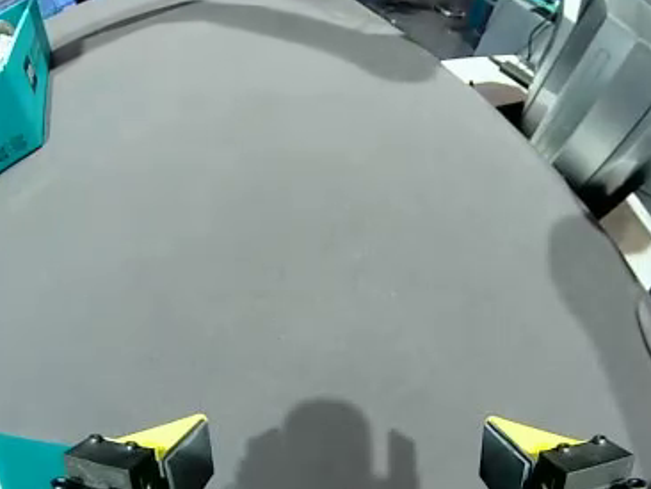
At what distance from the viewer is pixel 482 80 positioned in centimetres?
94.1

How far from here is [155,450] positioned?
0.233 feet

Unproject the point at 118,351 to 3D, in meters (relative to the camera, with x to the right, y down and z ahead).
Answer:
(-0.182, 0.086, 0.281)

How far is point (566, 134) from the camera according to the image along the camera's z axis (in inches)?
26.10

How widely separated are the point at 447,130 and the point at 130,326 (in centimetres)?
42.6

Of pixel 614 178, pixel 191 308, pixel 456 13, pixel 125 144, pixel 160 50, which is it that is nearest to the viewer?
pixel 191 308

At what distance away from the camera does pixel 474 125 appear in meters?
0.473

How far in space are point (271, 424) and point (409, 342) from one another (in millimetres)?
135

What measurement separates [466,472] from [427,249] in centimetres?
21.1

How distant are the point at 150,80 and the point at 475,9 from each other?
2556mm

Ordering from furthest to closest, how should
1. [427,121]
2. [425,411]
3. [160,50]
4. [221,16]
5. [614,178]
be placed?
1. [614,178]
2. [221,16]
3. [160,50]
4. [427,121]
5. [425,411]

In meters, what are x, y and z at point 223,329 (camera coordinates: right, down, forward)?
(-0.086, 0.069, 0.301)

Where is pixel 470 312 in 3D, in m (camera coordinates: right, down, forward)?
(0.134, 0.061, 0.327)

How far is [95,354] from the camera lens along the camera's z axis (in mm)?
277

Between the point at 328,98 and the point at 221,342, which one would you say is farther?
the point at 328,98

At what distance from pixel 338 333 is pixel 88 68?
0.601m

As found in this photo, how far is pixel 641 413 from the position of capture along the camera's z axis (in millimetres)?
275

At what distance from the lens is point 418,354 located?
0.992 feet

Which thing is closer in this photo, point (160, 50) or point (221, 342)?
point (221, 342)

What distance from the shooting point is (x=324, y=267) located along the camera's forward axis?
1.113 ft

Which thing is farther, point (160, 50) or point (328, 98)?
point (160, 50)

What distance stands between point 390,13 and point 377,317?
2586 millimetres

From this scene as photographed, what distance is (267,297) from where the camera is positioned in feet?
1.048
